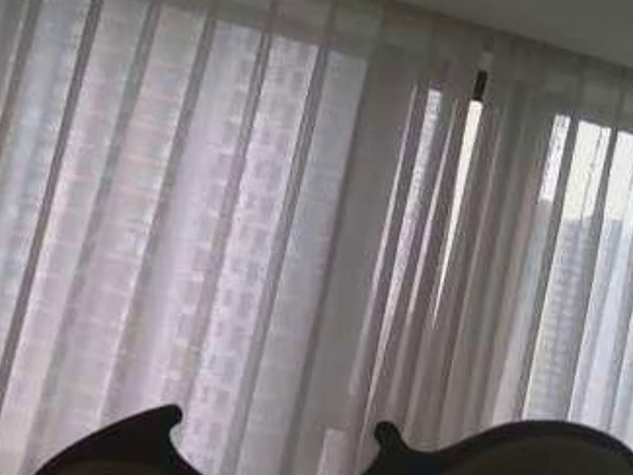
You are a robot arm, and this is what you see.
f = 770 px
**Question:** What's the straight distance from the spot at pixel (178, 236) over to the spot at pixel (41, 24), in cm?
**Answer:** 81.9 cm

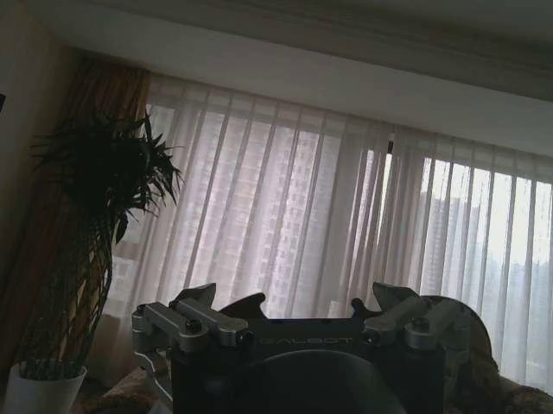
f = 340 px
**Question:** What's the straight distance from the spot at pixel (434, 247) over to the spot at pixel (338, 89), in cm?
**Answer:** 141.9 cm

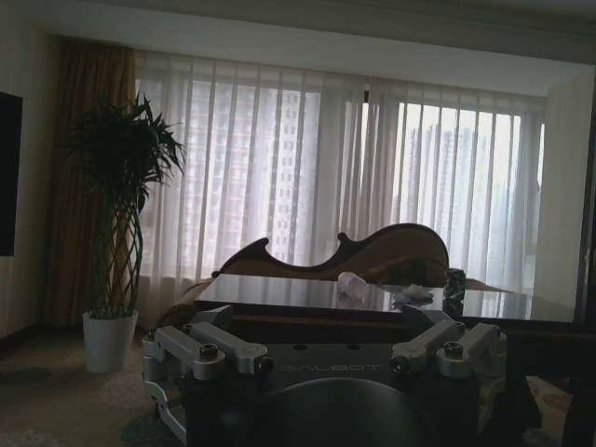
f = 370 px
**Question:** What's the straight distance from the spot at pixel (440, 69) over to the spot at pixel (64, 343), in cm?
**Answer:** 346.7 cm

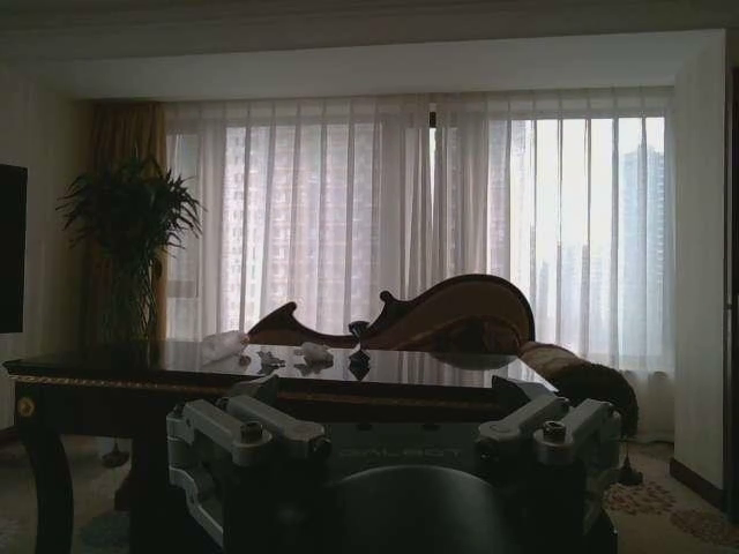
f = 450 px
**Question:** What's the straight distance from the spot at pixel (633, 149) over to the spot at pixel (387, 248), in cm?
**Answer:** 175.3 cm

